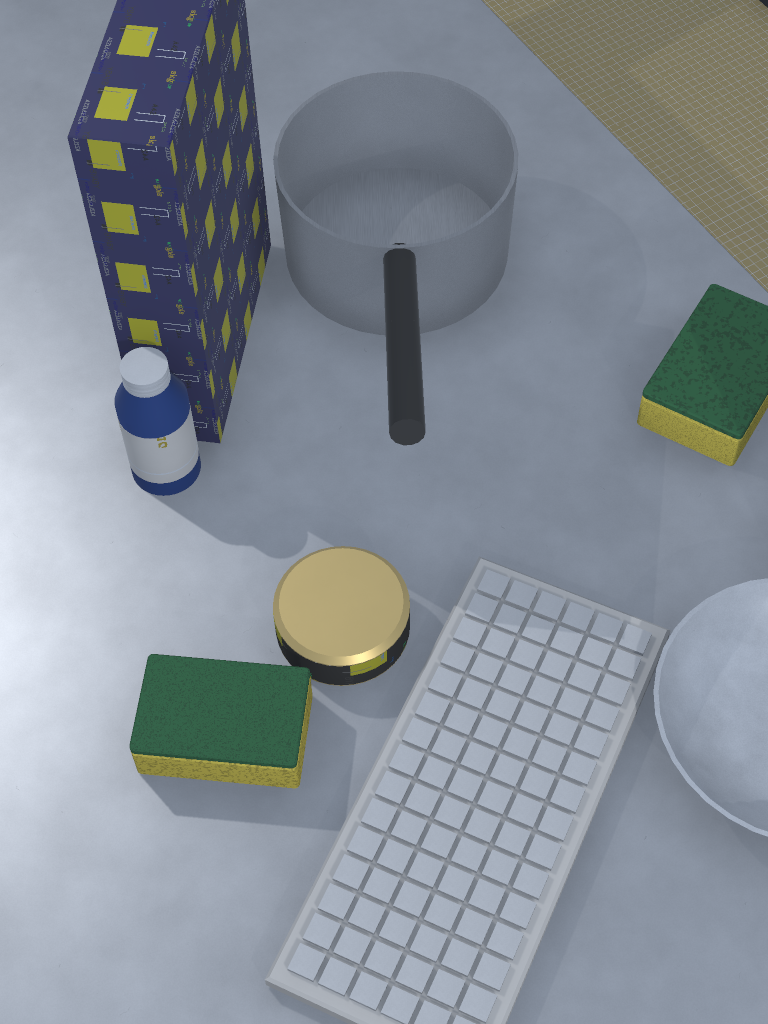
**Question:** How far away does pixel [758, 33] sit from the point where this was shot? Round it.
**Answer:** About 234 cm

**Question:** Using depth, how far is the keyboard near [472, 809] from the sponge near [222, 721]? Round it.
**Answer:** About 16 cm

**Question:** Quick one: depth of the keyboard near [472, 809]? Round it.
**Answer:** About 94 cm

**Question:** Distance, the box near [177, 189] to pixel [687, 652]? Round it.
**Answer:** About 41 cm

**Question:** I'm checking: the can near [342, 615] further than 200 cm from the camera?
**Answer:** Nope

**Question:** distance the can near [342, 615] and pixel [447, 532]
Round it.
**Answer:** About 11 cm

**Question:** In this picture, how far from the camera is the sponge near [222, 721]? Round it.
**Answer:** About 95 cm

